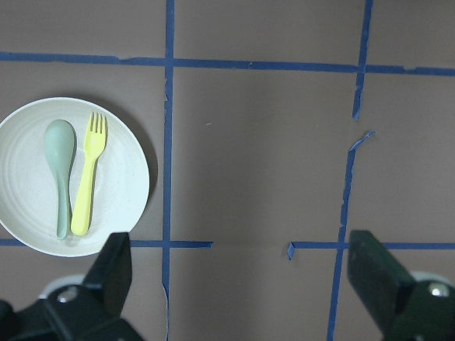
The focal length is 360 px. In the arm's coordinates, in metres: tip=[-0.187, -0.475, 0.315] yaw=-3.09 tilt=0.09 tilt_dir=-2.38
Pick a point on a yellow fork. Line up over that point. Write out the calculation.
Yellow fork: pixel (87, 177)
Spot straight below the gripper: (210, 148)
Offset right in the image ≈ -0.154 m
Offset up in the image ≈ -0.032 m
Image right, in the arm's axes = (cos(yaw), sin(yaw)) = (cos(-3.09), sin(-3.09)) = (-0.999, -0.052)
Image up, in the arm's axes = (-sin(yaw), cos(yaw)) = (0.052, -0.999)
Move = offset right × image right + offset up × image up = -0.154 × (-0.999, -0.052) + (-0.032) × (0.052, -0.999) = (0.152, 0.040) m
Target = tip + move = (-0.187, -0.475) + (0.152, 0.040) = (-0.035, -0.435) m
Length of the move = √(0.152² + 0.040²) = 0.157 m
Lined up before moving (within 0.02 m)? 0.157 ≥ 0.02, so no
